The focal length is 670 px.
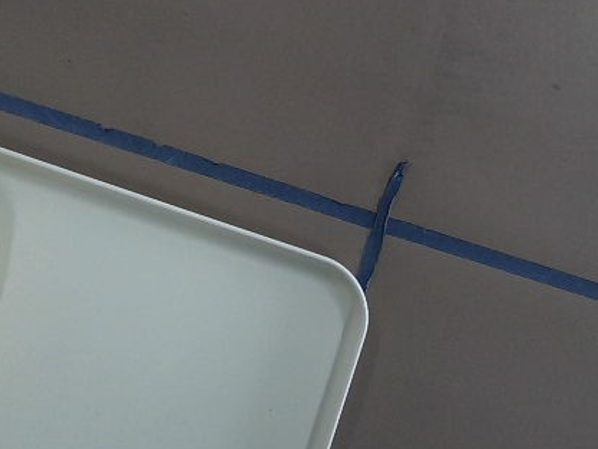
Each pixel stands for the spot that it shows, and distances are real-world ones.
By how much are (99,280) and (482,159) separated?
0.752 feet

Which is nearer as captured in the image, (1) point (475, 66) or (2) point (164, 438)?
(2) point (164, 438)

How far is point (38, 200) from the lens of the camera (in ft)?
1.212

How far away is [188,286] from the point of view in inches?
14.62

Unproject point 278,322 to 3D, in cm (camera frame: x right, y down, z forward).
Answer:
(-1.1, 5.4, 37.3)

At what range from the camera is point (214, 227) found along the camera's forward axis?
1.220ft

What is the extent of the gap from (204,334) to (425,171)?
0.157 m

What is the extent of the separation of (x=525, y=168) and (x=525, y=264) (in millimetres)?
57

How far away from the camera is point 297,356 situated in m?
0.373

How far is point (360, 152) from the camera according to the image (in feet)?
1.266

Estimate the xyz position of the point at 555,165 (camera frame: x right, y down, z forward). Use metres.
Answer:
(0.152, -0.035, 0.394)

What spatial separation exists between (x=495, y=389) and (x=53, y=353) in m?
0.247

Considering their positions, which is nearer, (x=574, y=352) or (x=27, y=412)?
(x=27, y=412)

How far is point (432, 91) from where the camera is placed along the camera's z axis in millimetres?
392

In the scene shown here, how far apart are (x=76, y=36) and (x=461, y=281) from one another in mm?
261

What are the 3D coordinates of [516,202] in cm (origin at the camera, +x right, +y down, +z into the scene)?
(12.8, -1.3, 39.1)

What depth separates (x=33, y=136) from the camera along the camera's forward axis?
0.373 m

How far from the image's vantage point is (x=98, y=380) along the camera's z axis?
0.365m

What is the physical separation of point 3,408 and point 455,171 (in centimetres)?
28.4

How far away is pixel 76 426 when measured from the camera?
362mm
